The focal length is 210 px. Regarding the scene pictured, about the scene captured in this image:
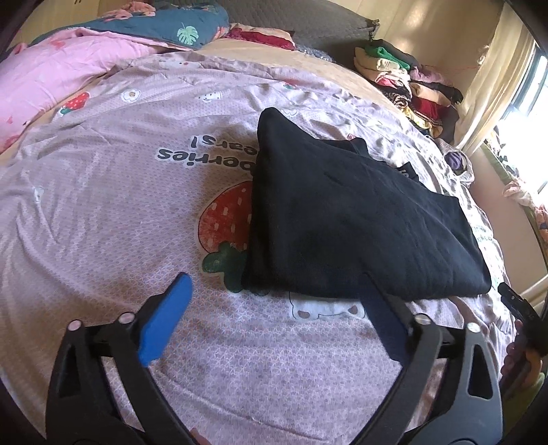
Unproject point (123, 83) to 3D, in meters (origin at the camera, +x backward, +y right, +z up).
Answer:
(-0.289, -0.316, 0.283)

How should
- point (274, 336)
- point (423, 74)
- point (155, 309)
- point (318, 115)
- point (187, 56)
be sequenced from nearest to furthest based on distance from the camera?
point (155, 309) → point (274, 336) → point (318, 115) → point (187, 56) → point (423, 74)

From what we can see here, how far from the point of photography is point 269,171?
177mm

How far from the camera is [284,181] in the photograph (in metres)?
0.181

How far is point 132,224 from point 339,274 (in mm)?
176

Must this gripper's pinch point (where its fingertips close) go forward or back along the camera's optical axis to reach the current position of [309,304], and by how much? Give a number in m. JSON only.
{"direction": "forward", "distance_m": 0.025}

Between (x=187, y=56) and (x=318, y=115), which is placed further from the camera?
(x=187, y=56)

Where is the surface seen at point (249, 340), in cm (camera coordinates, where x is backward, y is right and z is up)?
(-12.0, -1.5, -8.0)

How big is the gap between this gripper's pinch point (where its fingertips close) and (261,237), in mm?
28

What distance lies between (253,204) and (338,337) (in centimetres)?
12.5

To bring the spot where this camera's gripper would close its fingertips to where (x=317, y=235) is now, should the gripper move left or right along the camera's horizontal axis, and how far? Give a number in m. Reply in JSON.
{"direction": "right", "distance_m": 0.036}

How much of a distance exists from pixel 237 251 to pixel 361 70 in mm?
1893

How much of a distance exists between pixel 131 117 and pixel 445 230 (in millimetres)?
491

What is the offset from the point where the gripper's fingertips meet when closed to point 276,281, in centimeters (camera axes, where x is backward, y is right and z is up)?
(-0.8, 0.2, -0.8)

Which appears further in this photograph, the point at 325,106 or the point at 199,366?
the point at 325,106

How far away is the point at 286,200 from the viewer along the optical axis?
0.172m

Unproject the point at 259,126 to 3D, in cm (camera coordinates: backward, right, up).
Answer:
(-22.3, -1.6, 10.3)

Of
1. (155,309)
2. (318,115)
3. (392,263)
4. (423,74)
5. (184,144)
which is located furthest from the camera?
(423,74)

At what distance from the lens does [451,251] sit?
220 mm

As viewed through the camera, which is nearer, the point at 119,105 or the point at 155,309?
the point at 155,309

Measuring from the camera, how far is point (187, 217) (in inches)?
6.77

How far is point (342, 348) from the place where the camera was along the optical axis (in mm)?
132

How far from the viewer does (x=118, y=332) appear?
54mm

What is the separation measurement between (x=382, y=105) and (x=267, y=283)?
1010 mm

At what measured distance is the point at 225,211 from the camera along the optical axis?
189 mm

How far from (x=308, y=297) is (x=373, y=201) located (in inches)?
5.36

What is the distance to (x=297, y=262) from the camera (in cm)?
14.5
